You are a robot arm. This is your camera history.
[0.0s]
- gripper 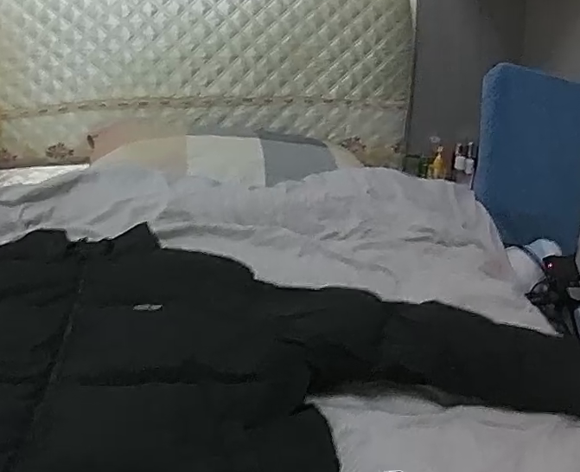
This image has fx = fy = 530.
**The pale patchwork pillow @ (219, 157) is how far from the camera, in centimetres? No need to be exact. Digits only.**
118

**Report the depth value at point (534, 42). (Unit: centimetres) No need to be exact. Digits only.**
149

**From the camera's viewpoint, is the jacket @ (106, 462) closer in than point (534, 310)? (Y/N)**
Y

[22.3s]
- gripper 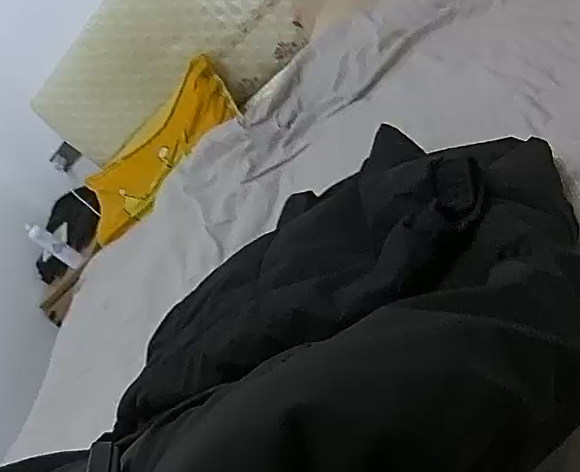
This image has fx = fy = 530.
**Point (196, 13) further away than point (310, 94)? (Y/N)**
Y

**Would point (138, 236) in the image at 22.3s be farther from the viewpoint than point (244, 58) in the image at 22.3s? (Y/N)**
N

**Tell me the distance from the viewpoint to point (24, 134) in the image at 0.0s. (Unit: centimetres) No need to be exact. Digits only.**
133

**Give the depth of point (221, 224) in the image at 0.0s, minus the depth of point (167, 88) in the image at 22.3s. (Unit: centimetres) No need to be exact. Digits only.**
-65

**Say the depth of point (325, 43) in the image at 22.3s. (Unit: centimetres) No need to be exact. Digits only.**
102

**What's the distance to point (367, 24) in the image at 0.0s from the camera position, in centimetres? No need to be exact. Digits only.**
142

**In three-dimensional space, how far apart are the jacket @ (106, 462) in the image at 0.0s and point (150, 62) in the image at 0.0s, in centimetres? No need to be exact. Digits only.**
118

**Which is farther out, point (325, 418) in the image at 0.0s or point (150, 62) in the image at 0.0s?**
point (150, 62) in the image at 0.0s

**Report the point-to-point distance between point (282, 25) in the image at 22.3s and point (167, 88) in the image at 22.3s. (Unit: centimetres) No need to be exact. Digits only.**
42

